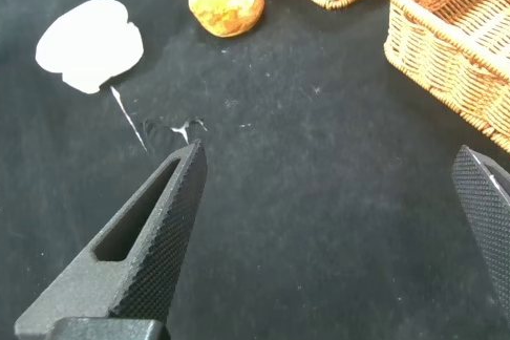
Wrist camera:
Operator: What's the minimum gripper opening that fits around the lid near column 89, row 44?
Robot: Width-wise, the lid near column 89, row 44 comes in at 9.3 centimeters.
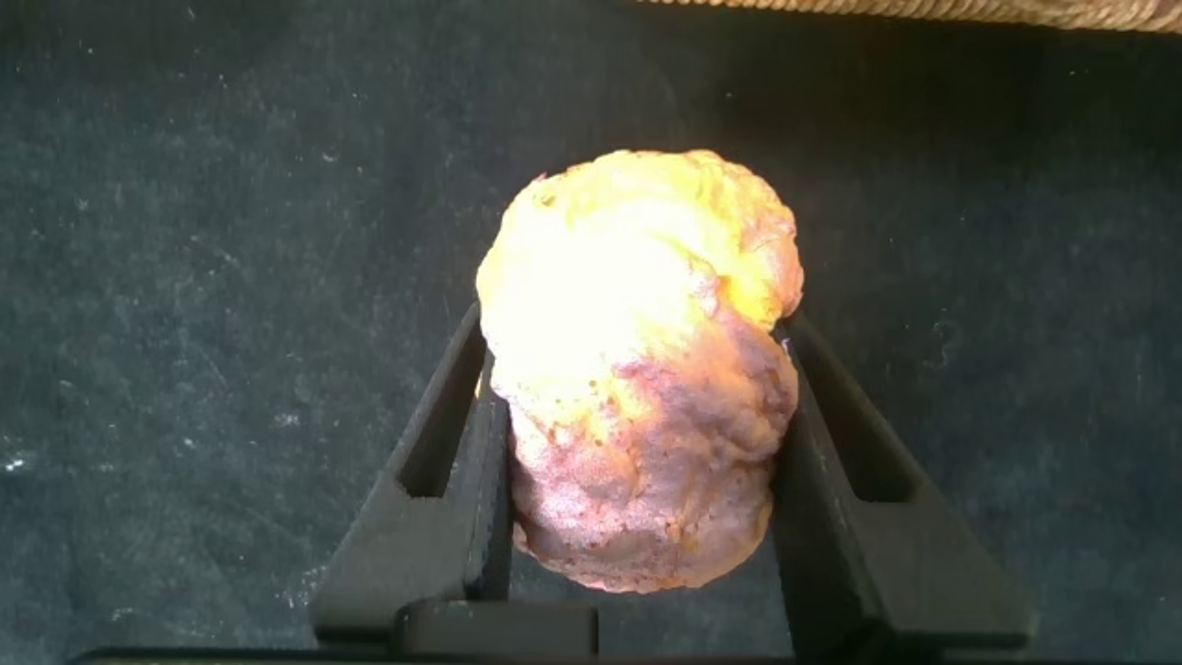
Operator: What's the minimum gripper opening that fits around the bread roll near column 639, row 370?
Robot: Width-wise, the bread roll near column 639, row 370 comes in at 4.3 centimeters.
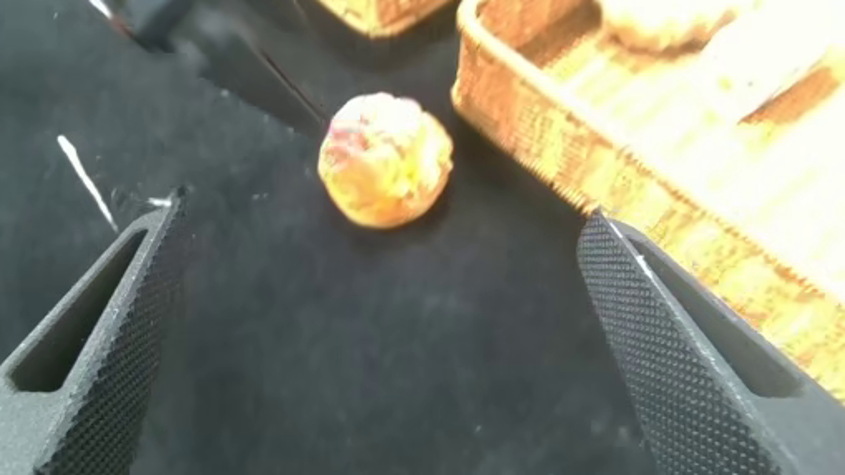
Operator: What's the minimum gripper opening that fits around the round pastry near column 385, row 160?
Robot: Width-wise, the round pastry near column 385, row 160 comes in at 7.5 centimeters.
